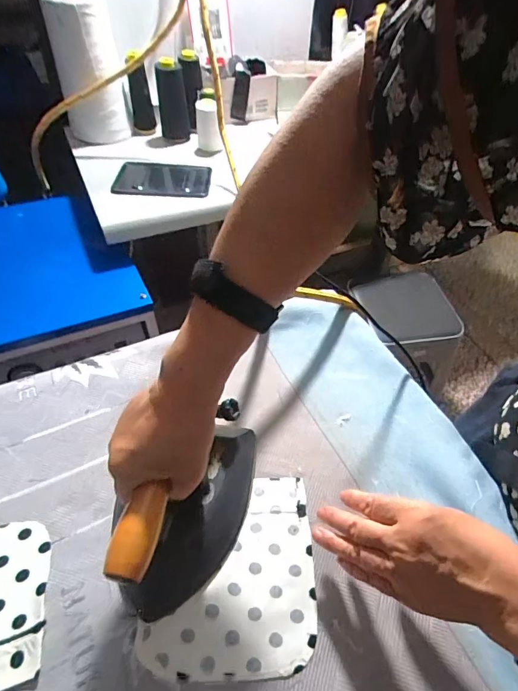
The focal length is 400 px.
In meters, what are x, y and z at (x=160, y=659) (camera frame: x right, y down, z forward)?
(-0.081, 0.262, 0.317)

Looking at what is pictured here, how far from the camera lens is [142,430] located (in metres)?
0.307

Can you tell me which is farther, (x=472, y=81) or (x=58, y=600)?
(x=58, y=600)

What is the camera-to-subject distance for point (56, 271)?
0.934 metres

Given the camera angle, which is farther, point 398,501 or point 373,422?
point 373,422

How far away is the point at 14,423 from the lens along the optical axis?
0.463 m

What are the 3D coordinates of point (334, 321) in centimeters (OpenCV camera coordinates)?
(10.8, -3.1, 56.7)

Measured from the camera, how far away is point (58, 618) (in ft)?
1.108

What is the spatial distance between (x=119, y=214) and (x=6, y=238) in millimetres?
308

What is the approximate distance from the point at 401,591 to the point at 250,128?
50.94 inches

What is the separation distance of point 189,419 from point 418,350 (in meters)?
0.884

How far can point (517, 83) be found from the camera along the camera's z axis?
0.178 metres

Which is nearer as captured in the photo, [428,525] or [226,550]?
[428,525]

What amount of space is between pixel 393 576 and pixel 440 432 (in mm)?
208

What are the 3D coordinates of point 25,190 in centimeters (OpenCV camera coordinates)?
(-70.5, -46.1, 129.9)

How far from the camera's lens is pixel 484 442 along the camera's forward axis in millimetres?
448

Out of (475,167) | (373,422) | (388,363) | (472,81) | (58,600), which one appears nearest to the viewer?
(472,81)

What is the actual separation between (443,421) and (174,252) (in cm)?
75.7

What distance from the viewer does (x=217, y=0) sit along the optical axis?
116.1 cm

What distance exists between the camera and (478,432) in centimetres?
47.0

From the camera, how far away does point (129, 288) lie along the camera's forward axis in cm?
87.6

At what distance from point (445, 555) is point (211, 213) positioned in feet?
2.719

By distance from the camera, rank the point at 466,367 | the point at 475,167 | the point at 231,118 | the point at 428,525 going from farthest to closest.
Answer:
the point at 466,367 → the point at 231,118 → the point at 428,525 → the point at 475,167
